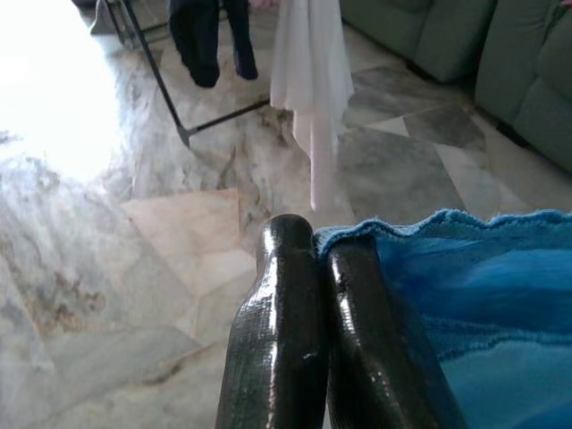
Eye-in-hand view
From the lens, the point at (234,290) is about 856 millimeters away.
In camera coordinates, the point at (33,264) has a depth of 918 millimeters.
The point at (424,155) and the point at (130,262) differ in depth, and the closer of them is the point at (130,262).
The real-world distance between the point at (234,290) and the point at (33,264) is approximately 530 millimeters.
